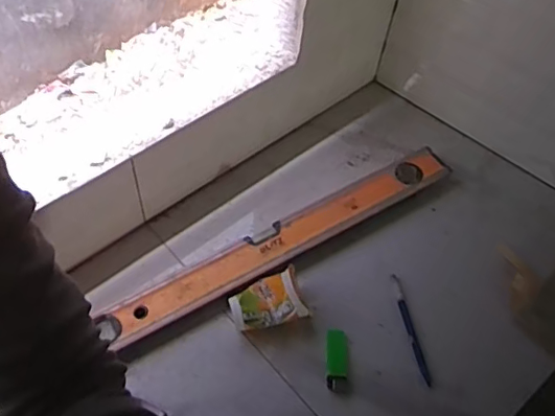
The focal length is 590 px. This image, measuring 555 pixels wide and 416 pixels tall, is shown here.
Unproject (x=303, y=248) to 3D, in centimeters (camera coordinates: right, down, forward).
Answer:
(3.5, 5.4, 78.3)

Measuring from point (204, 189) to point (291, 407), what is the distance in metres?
0.334

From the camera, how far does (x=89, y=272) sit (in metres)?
0.758

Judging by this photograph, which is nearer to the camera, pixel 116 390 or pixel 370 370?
pixel 116 390

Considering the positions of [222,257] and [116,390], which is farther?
[222,257]

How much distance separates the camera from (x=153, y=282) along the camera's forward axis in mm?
755

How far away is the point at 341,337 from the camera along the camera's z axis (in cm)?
72.9

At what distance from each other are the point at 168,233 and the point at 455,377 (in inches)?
16.35

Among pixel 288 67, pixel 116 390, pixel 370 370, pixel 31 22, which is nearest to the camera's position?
pixel 116 390

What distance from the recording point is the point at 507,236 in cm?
84.0

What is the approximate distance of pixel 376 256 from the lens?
80.1 centimetres

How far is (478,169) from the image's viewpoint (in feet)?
2.923

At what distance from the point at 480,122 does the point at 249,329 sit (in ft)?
1.606

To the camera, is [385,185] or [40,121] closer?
[385,185]

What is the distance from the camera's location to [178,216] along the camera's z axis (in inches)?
32.75

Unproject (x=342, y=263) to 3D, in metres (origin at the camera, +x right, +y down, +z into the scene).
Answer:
(0.087, 0.075, 0.794)

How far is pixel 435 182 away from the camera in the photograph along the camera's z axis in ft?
2.813

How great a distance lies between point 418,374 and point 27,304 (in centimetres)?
49.5

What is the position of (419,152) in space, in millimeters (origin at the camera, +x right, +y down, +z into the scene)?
(217, -85, 904)

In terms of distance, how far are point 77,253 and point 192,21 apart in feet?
6.242

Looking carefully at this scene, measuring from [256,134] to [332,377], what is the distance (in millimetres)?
371

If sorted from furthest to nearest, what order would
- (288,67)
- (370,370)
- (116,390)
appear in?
(288,67) → (370,370) → (116,390)

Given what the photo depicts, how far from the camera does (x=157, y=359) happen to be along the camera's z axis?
2.347 feet
